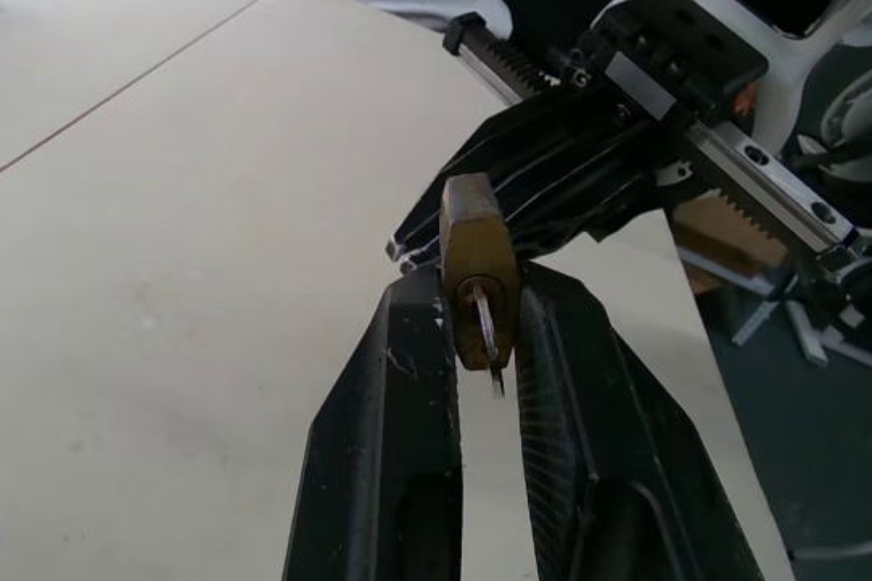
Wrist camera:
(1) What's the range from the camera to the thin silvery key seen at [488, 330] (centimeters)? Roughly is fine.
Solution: 9 centimeters
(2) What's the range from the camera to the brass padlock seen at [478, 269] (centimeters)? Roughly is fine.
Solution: 9 centimeters
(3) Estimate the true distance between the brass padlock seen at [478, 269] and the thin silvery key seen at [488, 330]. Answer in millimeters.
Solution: 9 millimeters
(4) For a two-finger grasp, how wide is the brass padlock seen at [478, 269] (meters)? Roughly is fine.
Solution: 0.01 meters
